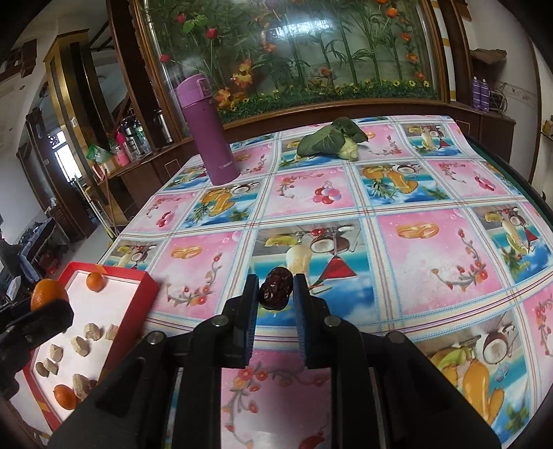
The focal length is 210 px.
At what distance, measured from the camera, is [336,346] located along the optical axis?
66mm

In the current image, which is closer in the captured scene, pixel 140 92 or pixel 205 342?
pixel 205 342

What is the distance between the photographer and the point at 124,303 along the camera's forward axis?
21.3cm

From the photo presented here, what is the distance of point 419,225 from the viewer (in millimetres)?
203

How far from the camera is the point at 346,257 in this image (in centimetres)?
20.1

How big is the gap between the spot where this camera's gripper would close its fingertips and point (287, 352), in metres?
0.06

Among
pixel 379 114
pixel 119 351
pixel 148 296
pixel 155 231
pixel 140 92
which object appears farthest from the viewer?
pixel 140 92

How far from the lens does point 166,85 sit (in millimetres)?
1092

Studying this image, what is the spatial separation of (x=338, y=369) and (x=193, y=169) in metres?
0.58

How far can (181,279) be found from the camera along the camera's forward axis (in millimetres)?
236

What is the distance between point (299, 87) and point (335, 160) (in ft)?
3.26

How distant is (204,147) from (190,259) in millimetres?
229

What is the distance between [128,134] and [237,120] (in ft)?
3.47

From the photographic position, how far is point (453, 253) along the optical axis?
0.16 metres

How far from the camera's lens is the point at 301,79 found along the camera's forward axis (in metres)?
1.04

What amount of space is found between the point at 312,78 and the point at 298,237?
1201mm

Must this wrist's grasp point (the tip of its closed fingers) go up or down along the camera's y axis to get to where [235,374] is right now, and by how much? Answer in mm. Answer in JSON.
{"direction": "down", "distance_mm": 79}

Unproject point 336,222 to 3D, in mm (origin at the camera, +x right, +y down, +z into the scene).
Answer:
(74, -6, 244)

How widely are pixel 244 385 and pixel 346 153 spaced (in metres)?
0.37

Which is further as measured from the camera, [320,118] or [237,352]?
[320,118]

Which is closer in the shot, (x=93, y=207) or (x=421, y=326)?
(x=421, y=326)

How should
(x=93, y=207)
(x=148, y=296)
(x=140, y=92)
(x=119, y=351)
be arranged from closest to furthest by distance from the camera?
(x=119, y=351) → (x=148, y=296) → (x=140, y=92) → (x=93, y=207)

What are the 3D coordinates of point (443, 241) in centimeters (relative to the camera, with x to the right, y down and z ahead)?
(18.2, 1.4, 17.5)

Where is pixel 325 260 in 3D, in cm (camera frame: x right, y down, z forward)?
(5.2, 3.2, 20.7)

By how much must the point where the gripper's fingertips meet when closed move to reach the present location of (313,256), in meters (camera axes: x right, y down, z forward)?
(0.039, -0.007, 0.086)

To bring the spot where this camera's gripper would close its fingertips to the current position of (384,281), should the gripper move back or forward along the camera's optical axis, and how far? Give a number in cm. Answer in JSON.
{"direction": "forward", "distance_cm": 3.9}

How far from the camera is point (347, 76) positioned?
0.96 meters
